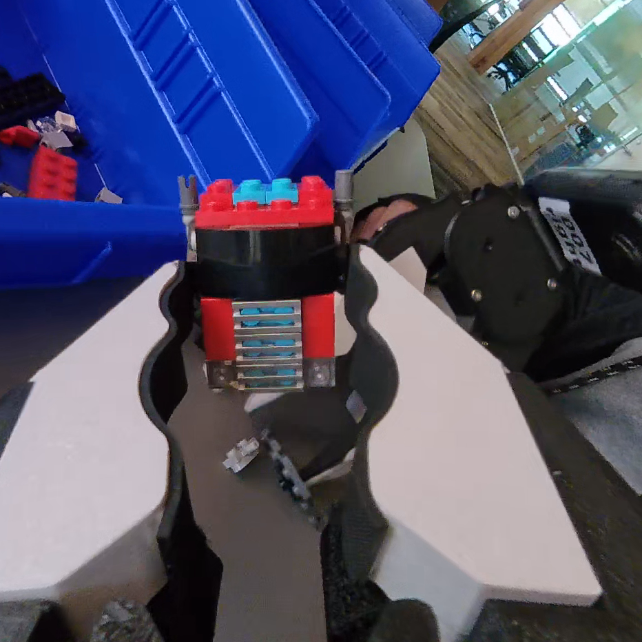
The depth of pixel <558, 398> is 40 cm.
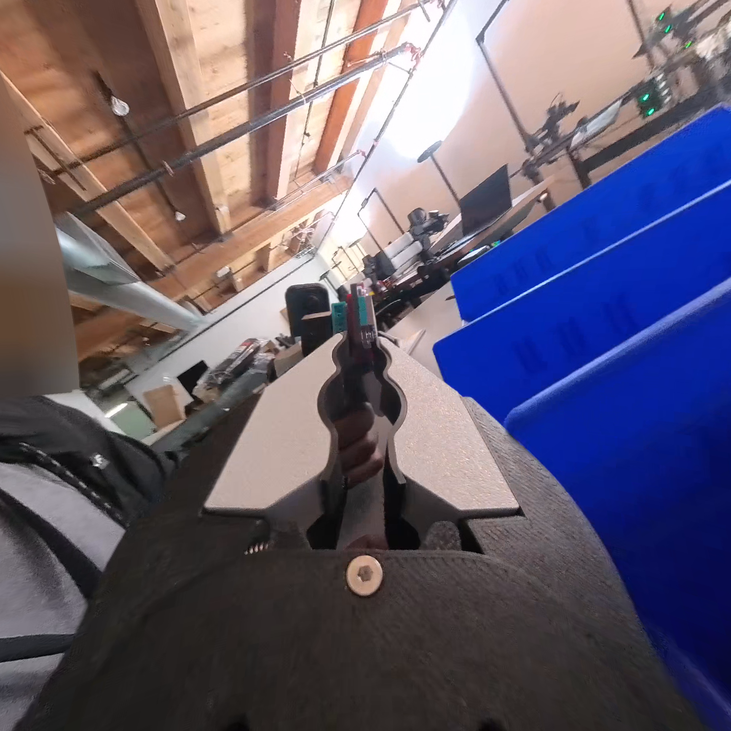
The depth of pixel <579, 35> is 257 cm.
